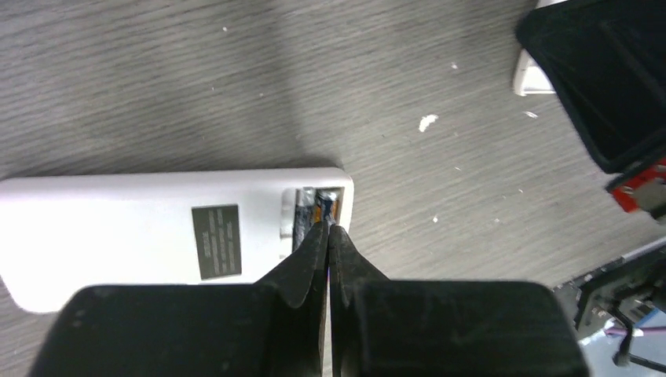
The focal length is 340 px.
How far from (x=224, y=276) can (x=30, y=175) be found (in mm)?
79

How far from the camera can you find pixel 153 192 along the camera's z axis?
0.12 m

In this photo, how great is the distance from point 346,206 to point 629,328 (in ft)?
1.04

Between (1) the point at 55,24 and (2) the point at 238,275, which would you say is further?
(2) the point at 238,275

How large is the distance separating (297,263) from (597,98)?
0.12 m

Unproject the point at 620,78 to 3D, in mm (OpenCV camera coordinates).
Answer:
(98, -37, 114)

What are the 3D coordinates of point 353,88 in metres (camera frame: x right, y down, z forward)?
(0.008, -0.043, 0.143)

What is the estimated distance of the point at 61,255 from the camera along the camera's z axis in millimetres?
121

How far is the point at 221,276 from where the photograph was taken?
0.14m

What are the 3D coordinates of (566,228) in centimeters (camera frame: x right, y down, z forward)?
(17.3, 2.9, 24.9)

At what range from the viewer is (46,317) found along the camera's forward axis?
0.493 ft

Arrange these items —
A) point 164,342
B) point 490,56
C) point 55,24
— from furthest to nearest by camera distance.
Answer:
point 490,56, point 55,24, point 164,342

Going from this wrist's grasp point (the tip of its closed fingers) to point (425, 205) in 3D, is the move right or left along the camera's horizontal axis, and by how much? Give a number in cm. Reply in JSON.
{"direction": "right", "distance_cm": 5.5}

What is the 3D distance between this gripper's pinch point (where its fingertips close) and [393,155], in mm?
51

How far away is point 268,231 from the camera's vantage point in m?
0.14

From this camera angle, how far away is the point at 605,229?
268mm

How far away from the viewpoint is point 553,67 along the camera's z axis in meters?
0.14

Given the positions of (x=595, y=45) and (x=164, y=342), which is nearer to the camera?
(x=164, y=342)

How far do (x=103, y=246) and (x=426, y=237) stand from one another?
162mm

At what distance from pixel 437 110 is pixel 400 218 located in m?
0.06

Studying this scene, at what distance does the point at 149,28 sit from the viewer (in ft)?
0.36

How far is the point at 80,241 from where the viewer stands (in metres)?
0.12

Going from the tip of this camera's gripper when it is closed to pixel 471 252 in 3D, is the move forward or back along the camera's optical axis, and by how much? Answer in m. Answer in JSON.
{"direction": "forward", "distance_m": 0.076}

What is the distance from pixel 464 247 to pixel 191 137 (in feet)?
0.58

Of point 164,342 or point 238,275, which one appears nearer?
point 164,342

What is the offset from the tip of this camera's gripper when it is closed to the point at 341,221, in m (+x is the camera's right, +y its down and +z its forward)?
(0.007, -0.003, 0.008)

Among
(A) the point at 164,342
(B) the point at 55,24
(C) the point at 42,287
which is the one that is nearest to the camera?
(A) the point at 164,342
